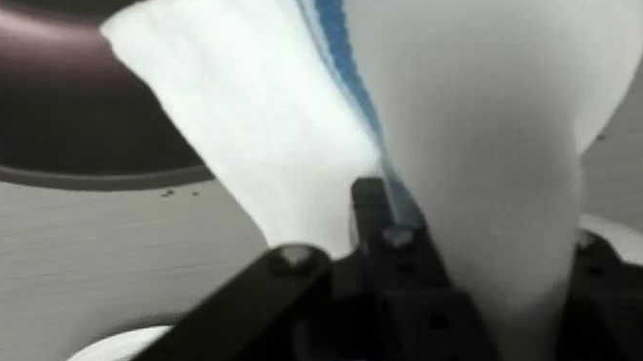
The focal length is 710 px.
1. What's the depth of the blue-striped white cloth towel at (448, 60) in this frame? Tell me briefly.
It's about 13.2 cm away.
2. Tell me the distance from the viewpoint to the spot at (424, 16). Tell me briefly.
Around 13.5 cm.
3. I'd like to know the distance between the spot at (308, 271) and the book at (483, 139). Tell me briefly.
I don't see the book anywhere in the frame.
